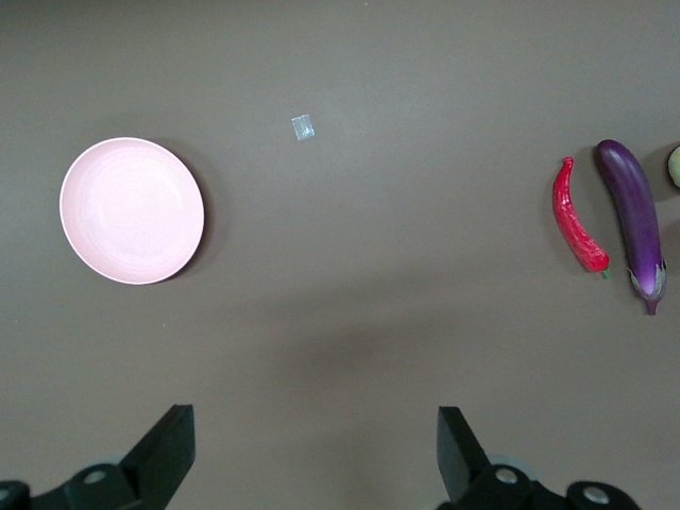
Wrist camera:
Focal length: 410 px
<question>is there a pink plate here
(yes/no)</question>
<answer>Yes</answer>
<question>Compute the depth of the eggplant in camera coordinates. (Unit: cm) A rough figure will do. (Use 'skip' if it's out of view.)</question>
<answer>About 53 cm</answer>
